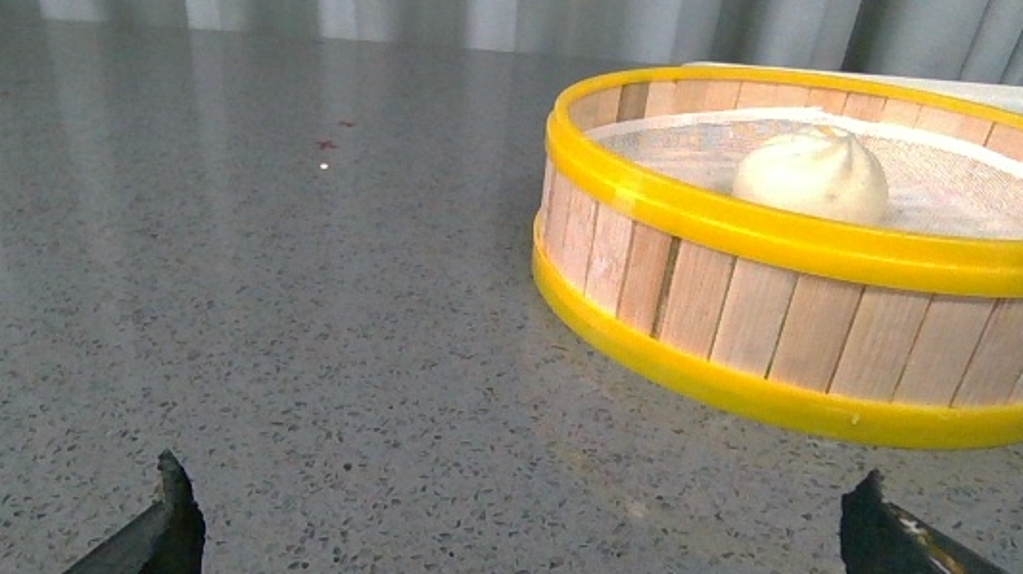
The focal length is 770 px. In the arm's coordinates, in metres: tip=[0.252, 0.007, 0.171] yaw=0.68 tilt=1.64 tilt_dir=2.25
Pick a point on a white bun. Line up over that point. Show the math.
White bun: pixel (812, 175)
Where the gripper would land: below the image
Offset right in the image ≈ 0.129 m
Offset up in the image ≈ 0.202 m
Image right, in the arm's axes = (cos(yaw), sin(yaw)) = (cos(0.68), sin(0.68)) = (0.778, 0.629)
Image up, in the arm's axes = (-sin(yaw), cos(yaw)) = (-0.629, 0.778)
Move = offset right · image right + offset up · image up = 0.129 · (0.778, 0.629) + 0.202 · (-0.629, 0.778) = (-0.027, 0.238) m
Goal = tip + move = (0.252, 0.007) + (-0.027, 0.238) = (0.225, 0.245) m
Length of the move = √((-0.027)² + 0.238²) = 0.240 m
Lined up before moving (within 0.02 m)? 0.240 ≥ 0.02, so no
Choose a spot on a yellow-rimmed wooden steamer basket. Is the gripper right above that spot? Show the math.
Yellow-rimmed wooden steamer basket: pixel (755, 308)
Where the gripper would land: below the image
Offset right in the image ≈ 0.085 m
Offset up in the image ≈ 0.127 m
Image right, in the arm's axes = (cos(yaw), sin(yaw)) = (cos(0.68), sin(0.68)) = (0.778, 0.629)
Image up, in the arm's axes = (-sin(yaw), cos(yaw)) = (-0.629, 0.778)
Move = offset right · image right + offset up · image up = 0.085 · (0.778, 0.629) + 0.127 · (-0.629, 0.778) = (-0.014, 0.152) m
Goal = tip + move = (0.252, 0.007) + (-0.014, 0.152) = (0.238, 0.159) m
Length of the move = √((-0.014)² + 0.152²) = 0.153 m
Lined up (within 0.02 m)? 0.153 ≥ 0.02, so no
